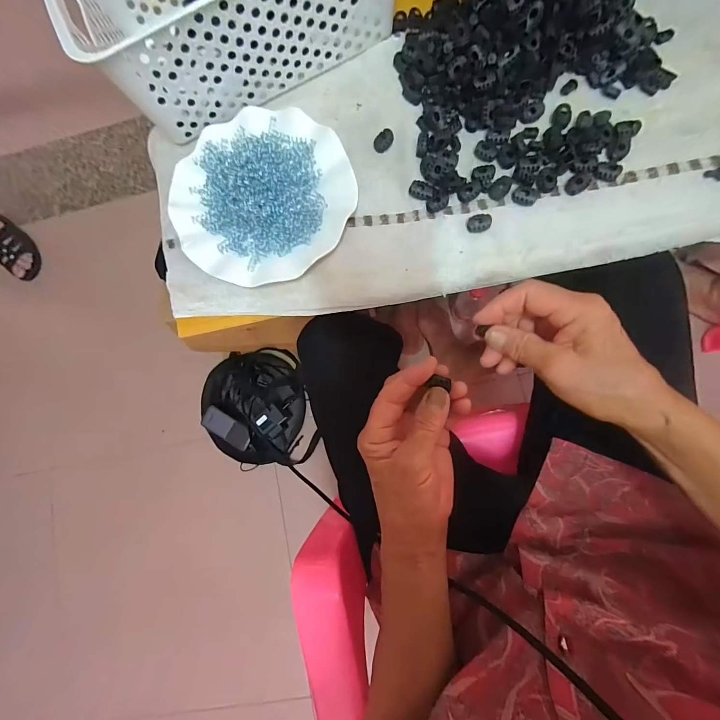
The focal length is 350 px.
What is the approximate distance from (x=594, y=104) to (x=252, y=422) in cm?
78.8

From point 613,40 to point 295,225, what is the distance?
0.34 metres

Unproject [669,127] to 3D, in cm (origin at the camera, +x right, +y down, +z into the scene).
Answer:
(29.5, -22.2, 33.6)

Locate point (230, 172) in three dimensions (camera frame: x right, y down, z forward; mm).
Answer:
(-124, -179, 335)

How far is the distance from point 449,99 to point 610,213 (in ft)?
0.63

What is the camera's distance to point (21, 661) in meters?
1.05

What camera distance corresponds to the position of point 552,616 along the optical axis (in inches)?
10.23

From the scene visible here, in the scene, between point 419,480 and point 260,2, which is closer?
point 419,480

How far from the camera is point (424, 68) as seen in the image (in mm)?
348

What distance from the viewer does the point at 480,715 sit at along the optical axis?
25.3cm

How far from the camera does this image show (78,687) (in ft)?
3.70

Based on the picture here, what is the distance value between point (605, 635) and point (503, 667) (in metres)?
0.08

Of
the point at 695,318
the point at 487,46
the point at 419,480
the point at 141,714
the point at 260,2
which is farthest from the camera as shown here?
the point at 141,714

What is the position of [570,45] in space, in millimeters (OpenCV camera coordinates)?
(200, -300, 335)

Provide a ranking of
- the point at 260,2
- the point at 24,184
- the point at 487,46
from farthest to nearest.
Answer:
the point at 24,184 → the point at 487,46 → the point at 260,2

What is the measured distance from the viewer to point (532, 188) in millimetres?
334

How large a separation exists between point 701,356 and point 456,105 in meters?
0.85

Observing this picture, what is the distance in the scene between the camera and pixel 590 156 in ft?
1.08

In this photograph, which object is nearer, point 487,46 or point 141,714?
point 487,46

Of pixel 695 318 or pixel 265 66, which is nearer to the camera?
pixel 265 66

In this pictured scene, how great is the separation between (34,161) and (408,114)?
122.8 centimetres

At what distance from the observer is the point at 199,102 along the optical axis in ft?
1.14

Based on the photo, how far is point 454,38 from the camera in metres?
0.33
